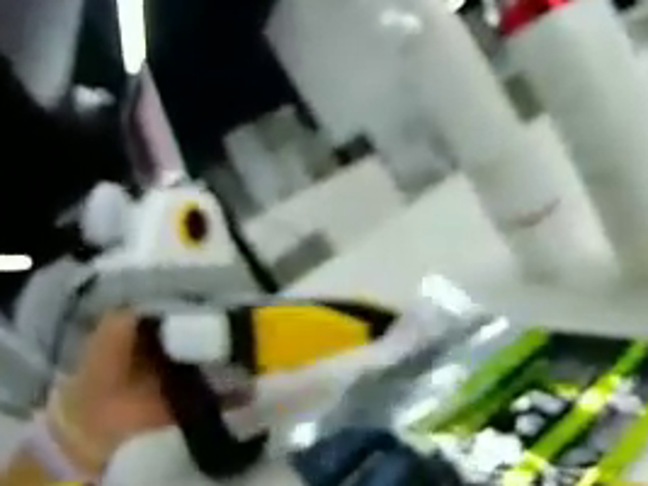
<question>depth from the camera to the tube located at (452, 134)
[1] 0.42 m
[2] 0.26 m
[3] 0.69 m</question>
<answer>[2]</answer>
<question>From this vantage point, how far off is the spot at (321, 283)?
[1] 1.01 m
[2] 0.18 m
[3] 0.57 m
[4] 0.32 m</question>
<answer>[3]</answer>
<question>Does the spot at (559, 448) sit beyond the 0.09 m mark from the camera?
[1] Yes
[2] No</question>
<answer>[1]</answer>
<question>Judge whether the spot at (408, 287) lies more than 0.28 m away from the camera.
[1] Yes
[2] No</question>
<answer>[1]</answer>
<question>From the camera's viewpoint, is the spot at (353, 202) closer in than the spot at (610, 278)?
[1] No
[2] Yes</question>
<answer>[1]</answer>
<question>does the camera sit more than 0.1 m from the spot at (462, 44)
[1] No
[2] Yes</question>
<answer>[2]</answer>
